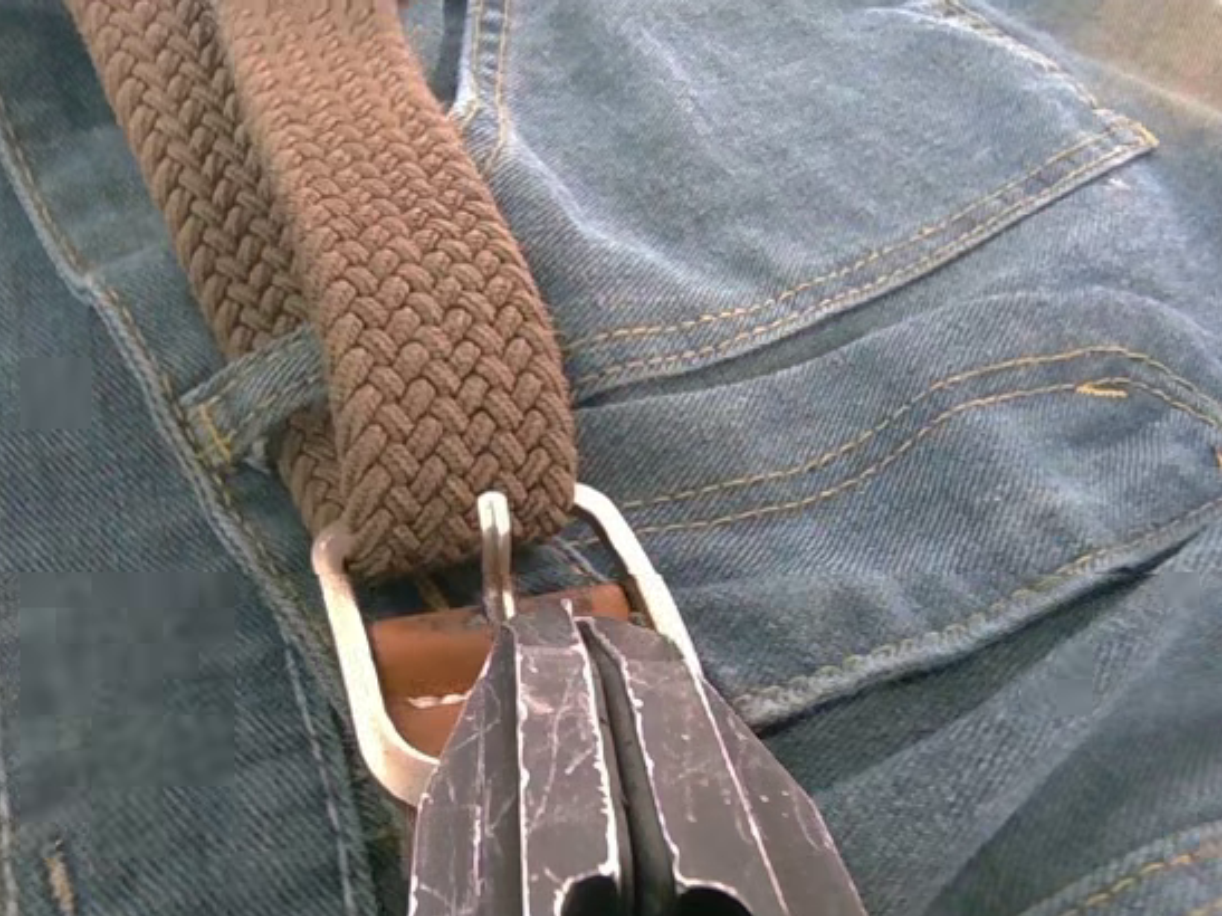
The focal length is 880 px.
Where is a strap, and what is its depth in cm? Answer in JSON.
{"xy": [320, 191], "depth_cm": 12.2}
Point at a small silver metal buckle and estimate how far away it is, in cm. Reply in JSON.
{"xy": [403, 769], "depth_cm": 8.9}
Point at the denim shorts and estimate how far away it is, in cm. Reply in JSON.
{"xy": [885, 266], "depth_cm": 16.9}
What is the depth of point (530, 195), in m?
0.154
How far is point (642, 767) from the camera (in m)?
0.068
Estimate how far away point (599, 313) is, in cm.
14.3
